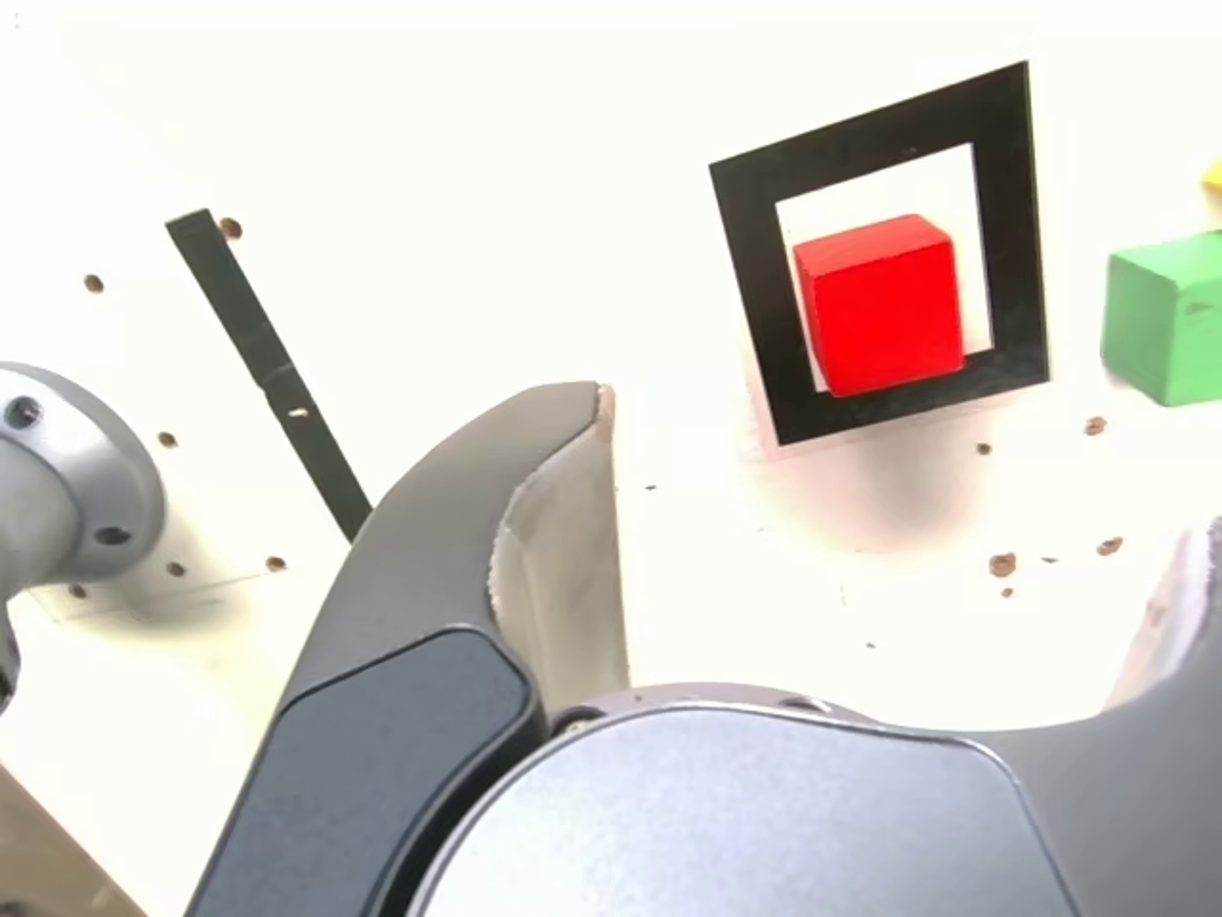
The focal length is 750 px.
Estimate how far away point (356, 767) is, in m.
0.063
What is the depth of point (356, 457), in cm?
30.7
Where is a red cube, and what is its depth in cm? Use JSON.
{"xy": [881, 287], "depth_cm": 21.6}
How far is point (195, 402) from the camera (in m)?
0.302
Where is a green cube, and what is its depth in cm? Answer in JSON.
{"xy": [1165, 287], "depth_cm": 21.4}
